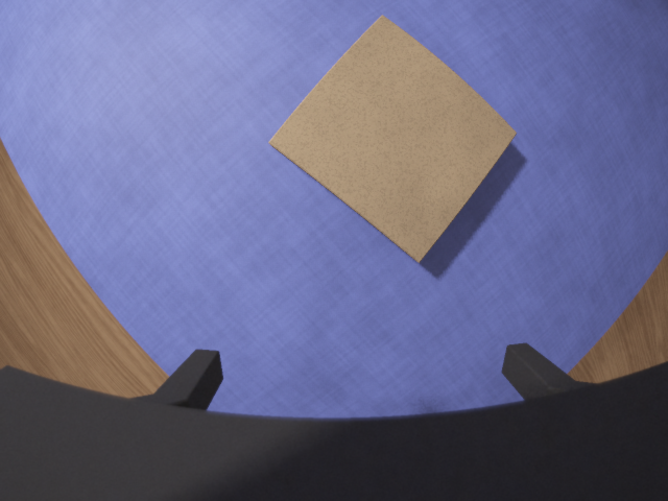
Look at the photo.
the box at pixel <396, 137> observed depth (mm) ... 186
the surface at <89, 18> observed depth (mm) ... 180
the surface at <139, 214> observed depth (mm) ... 213
